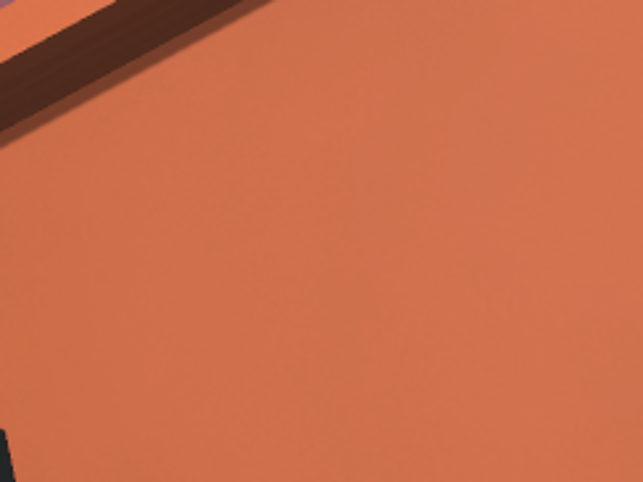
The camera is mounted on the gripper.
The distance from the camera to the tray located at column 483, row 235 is 13.5 cm.
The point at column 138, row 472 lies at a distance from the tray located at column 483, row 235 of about 4.7 cm.
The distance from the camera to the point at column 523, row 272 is 13.4 cm.
